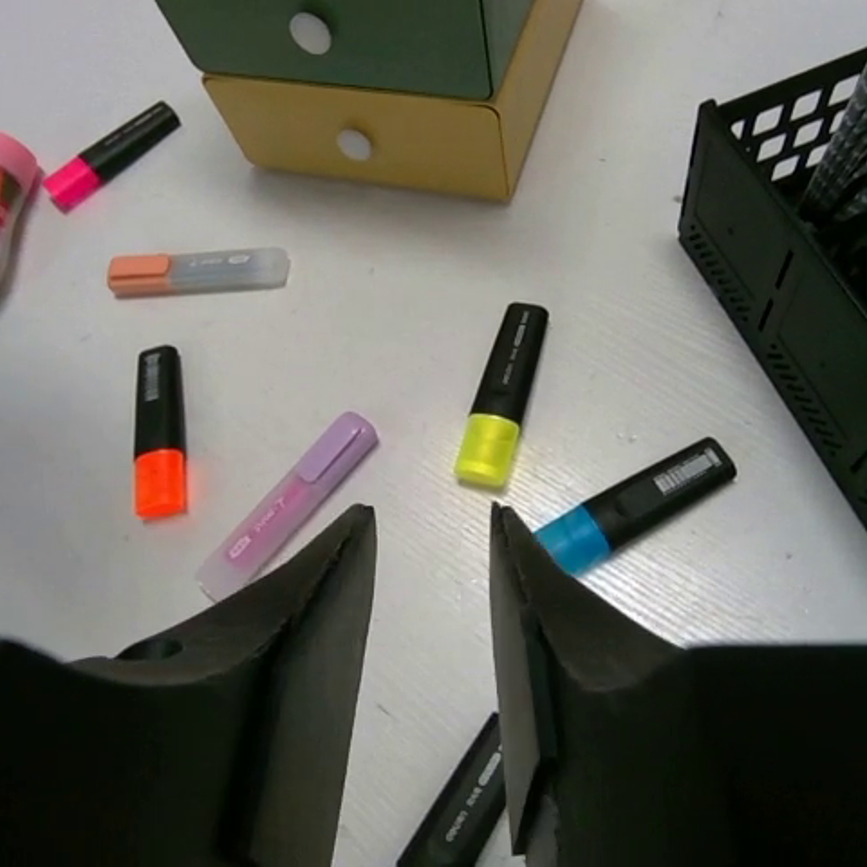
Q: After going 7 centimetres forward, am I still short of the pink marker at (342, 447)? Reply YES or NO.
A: YES
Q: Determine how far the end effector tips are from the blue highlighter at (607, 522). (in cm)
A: about 19.6 centimetres
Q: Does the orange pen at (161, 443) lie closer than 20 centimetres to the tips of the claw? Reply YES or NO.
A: NO
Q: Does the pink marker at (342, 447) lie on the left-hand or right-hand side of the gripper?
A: left
